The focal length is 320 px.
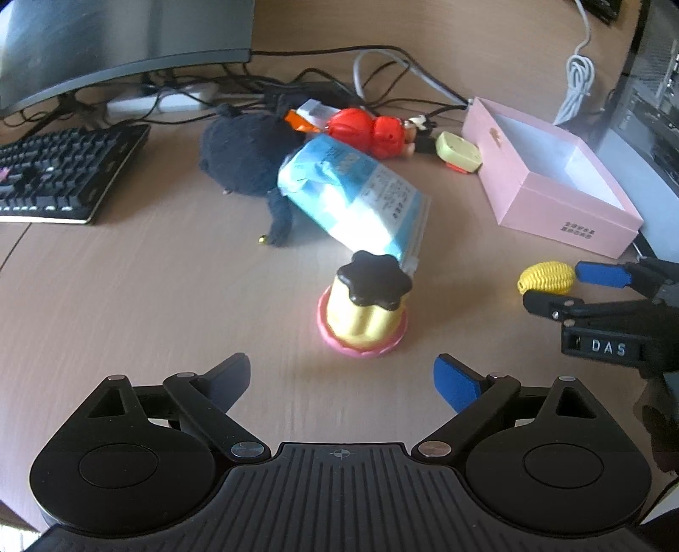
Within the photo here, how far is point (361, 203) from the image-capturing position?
203mm

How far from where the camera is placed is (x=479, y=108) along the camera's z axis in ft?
1.081

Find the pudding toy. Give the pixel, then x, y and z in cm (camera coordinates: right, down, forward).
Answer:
[365, 312], at (1.3, 1.5, 16.1)

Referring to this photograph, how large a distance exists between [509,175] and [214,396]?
0.980 feet

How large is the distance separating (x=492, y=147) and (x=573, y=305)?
8.27 inches

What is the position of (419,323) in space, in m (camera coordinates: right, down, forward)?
(0.051, 0.026, 0.202)

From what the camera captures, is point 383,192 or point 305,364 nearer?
point 305,364

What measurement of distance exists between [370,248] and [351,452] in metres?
0.166

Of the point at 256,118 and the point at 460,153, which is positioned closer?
the point at 256,118

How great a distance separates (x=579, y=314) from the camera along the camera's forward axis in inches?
5.98

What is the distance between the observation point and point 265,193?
24.4 cm

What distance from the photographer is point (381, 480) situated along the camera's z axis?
2.02 inches

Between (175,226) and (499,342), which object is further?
(175,226)

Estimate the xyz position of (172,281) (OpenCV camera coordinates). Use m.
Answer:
(-0.116, -0.002, 0.197)

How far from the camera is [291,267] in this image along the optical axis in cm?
21.7

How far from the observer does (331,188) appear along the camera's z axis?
0.204 m

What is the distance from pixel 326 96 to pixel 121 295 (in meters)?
0.339

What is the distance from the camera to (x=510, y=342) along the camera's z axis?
0.201m
